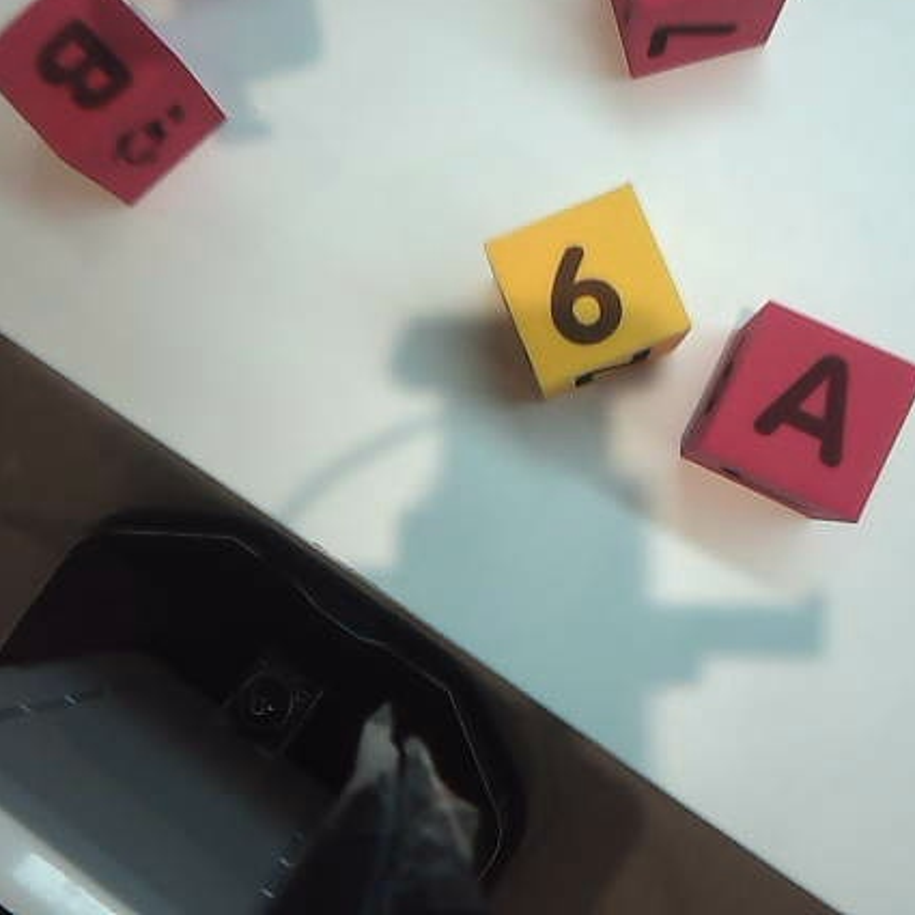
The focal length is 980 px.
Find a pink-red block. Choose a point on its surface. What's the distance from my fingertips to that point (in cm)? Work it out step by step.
Where the fingertips would meet: at (398, 776), depth ≈ 9.6 cm
Pink-red block: at (78, 63), depth ≈ 31.9 cm
Ahead = object depth - fingertip depth = 31.9 - 9.6 = 22.3 cm
Right of the fingertips ≈ -12.5 cm
Down from the fingertips ≈ -14.5 cm
Total distance = √(ahead² + right² + down²) = √(22.3² + (-12.5)² + (-14.5)²) = 29.4 cm
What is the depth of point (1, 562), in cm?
113.3
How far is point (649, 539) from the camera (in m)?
0.34
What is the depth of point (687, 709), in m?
0.33
